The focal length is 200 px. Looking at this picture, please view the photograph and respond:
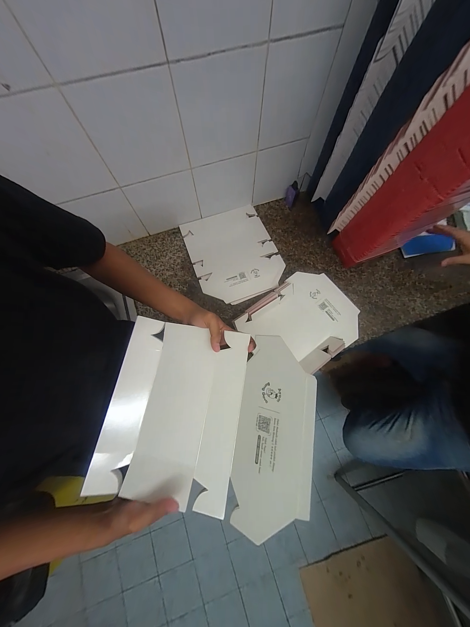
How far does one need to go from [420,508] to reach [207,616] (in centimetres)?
129.2

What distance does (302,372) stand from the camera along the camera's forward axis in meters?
0.294

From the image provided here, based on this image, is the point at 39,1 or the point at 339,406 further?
the point at 339,406

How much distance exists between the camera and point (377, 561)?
108.3 centimetres

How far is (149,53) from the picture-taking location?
1.225 ft

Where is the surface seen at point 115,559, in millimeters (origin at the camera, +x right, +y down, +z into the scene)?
(-664, 1367, 1110)

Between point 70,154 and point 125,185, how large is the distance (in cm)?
11.9

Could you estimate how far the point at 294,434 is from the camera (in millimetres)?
275

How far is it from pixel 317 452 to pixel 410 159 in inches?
56.42

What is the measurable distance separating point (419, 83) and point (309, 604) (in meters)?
2.090

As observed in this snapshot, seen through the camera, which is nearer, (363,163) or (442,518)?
(363,163)

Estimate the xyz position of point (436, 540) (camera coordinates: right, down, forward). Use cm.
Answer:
(104.0, 116.9, 103.0)

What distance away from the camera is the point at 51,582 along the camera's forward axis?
41.52 inches

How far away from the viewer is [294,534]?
1.147 metres

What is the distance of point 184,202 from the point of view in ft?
2.037

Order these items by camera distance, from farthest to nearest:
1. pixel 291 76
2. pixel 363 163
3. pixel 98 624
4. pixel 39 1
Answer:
1. pixel 98 624
2. pixel 363 163
3. pixel 291 76
4. pixel 39 1

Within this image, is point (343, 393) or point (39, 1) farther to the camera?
point (343, 393)

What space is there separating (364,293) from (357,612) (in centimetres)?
163.7

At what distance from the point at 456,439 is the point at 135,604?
68.22 inches

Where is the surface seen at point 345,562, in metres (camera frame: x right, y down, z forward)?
(0.610, 1.366, 1.098)

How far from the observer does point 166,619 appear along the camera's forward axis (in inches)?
40.84

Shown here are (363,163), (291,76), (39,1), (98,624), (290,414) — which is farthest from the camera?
(98,624)

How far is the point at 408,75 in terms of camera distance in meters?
0.397
